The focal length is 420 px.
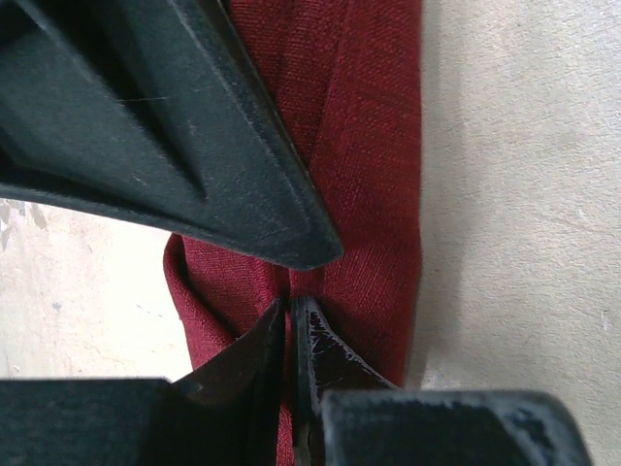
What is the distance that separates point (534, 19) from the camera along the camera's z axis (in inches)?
4.62

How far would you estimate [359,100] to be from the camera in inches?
4.67

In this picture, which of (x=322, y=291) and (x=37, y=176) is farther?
(x=322, y=291)

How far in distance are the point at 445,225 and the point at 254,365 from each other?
81 millimetres

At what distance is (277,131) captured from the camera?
86mm

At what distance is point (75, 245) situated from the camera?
0.26 metres

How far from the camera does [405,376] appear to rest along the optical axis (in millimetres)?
145

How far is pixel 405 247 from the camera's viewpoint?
13.3cm

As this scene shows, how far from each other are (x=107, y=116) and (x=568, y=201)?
0.395 ft

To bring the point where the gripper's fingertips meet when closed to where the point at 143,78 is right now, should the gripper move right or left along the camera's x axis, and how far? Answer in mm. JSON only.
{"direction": "left", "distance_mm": 27}

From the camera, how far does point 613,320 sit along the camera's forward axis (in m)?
0.11

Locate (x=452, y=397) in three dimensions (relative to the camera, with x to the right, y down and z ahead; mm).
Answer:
(11, 13, 33)

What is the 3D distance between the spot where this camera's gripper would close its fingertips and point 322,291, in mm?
15

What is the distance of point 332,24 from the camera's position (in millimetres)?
112

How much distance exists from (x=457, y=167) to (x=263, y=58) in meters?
0.07

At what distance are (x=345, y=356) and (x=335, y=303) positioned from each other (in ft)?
0.15

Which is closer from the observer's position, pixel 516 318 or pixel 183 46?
pixel 183 46

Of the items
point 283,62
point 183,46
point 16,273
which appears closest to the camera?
point 183,46

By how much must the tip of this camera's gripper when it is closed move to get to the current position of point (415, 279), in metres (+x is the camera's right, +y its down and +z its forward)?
(0.040, -0.011, -0.011)

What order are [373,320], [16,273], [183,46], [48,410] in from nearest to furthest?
[48,410] < [183,46] < [373,320] < [16,273]

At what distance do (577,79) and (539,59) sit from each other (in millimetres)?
12

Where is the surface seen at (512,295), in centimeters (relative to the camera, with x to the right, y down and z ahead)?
(6.3, 1.9, 12.8)

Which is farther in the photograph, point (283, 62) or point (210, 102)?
point (283, 62)

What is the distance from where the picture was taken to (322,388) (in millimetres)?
74

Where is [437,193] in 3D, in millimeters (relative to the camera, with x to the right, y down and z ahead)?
(42, -13, 137)

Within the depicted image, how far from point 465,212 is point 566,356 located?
2.05 inches

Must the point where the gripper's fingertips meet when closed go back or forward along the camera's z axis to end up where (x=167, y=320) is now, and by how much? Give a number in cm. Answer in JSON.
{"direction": "forward", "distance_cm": 7.1}
